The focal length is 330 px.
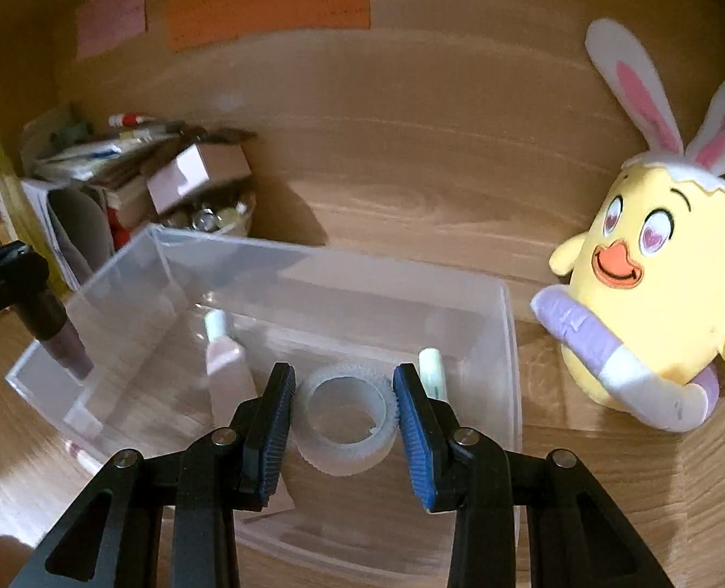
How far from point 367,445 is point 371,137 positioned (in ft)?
0.786

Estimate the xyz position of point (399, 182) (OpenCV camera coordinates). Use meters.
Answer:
(0.033, -0.097, 0.279)

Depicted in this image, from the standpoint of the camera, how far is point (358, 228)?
31.7 cm

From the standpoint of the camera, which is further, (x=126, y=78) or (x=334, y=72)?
(x=126, y=78)

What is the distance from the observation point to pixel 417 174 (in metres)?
0.271

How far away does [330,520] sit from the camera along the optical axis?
0.148 metres

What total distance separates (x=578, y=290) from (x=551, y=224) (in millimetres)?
94

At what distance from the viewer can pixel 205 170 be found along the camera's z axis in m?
0.235

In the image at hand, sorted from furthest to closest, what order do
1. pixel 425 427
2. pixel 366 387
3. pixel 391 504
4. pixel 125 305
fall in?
1. pixel 125 305
2. pixel 391 504
3. pixel 366 387
4. pixel 425 427

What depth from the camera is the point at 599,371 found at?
5.61 inches

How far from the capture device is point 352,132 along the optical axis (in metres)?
0.260

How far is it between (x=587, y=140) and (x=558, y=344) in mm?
171

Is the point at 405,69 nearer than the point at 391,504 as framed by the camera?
No

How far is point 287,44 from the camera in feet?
0.709

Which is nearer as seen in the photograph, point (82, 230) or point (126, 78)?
point (82, 230)

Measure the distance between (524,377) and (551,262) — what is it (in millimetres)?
113

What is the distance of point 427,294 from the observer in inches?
7.88

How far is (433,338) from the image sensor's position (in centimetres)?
22.2

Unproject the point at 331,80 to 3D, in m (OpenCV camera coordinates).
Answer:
(-0.023, -0.175, 0.232)

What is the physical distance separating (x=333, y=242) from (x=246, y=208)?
0.097 m

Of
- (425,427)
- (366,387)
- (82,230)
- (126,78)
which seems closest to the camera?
(425,427)

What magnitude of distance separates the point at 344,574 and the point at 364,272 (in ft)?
0.566

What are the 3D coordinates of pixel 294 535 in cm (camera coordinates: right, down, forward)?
(-3.3, 12.7, 14.0)
